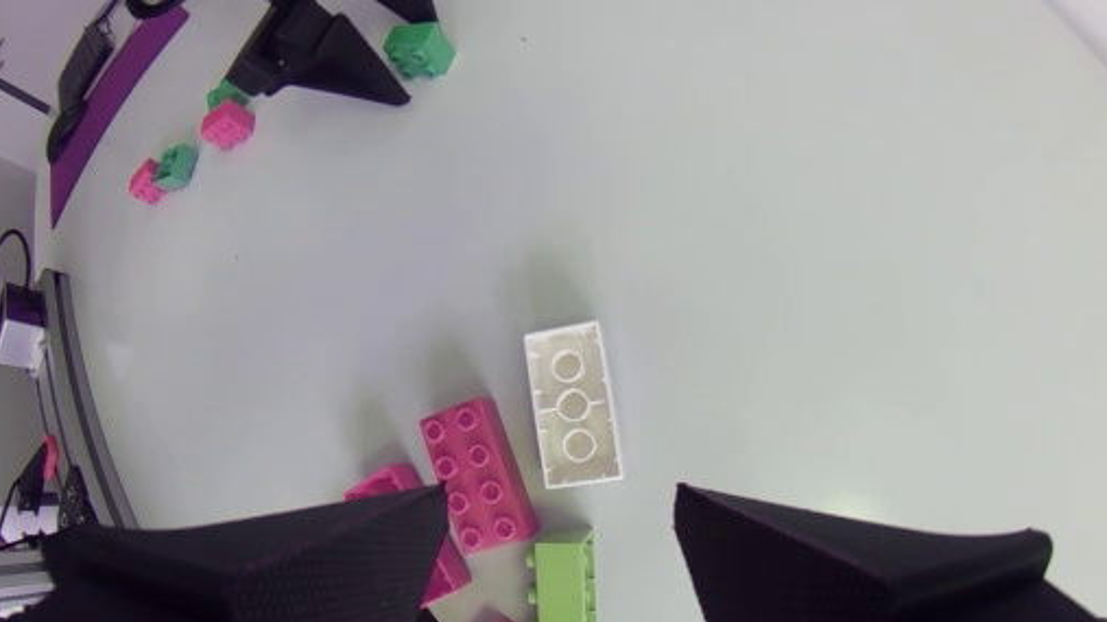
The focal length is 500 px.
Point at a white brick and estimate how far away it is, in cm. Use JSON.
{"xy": [575, 402], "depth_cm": 19.8}
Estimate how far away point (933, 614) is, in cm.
4.3
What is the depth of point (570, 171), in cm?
23.2
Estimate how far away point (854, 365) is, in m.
0.197
